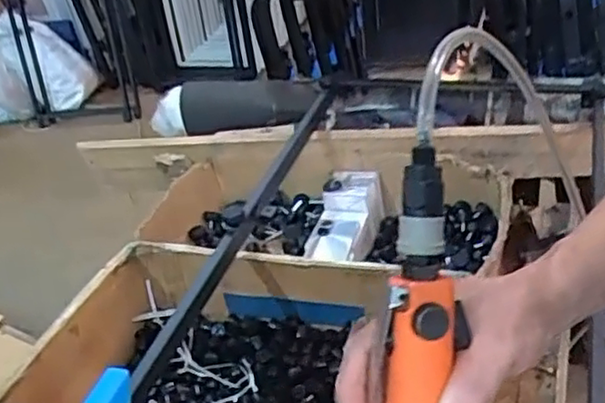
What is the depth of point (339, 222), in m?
1.134
